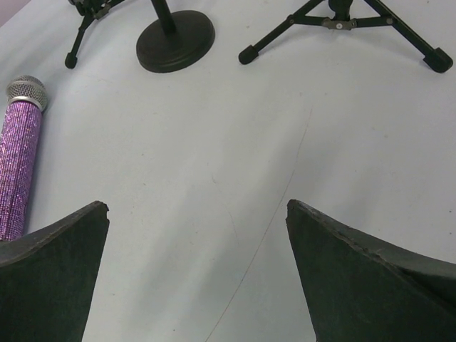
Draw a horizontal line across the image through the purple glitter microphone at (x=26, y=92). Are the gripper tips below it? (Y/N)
Y.
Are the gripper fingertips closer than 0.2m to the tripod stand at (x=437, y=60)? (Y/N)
N
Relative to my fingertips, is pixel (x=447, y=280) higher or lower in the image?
Pixel (x=447, y=280) is lower in the image.
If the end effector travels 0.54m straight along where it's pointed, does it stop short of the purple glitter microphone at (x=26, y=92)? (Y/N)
N
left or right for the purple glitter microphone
Left, as far as I can tell.
